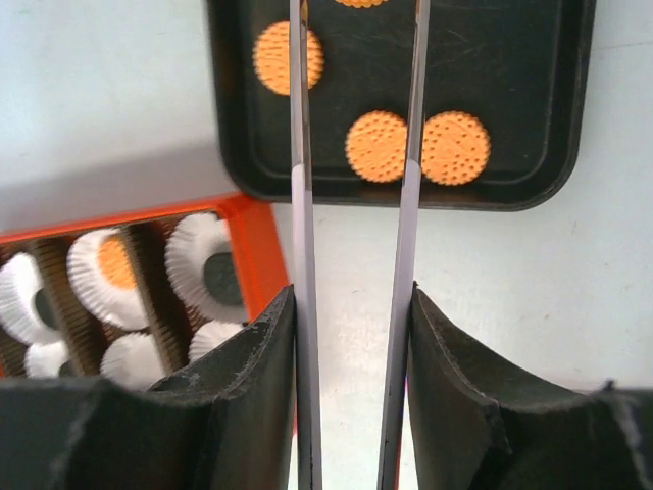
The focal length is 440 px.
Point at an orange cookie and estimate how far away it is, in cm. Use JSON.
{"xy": [455, 152], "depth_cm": 28.7}
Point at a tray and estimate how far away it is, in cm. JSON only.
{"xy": [509, 45], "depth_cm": 27.1}
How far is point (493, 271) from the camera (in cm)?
31.4
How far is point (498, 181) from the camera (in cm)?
29.4
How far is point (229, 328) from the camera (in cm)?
37.1
